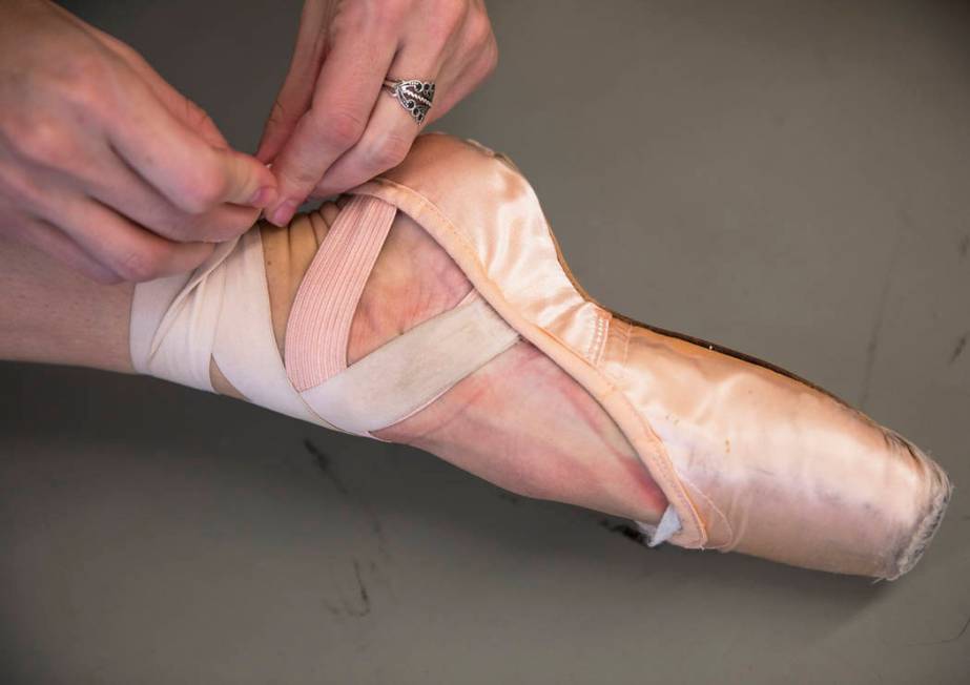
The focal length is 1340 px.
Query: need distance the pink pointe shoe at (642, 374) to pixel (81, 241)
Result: About 19.5 cm
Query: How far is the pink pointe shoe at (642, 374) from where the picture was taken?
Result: About 47.2 cm
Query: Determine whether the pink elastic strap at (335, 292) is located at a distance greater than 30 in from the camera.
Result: No
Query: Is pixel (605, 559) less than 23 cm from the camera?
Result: No
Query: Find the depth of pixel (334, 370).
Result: About 46.3 cm
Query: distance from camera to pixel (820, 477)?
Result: About 47.9 cm
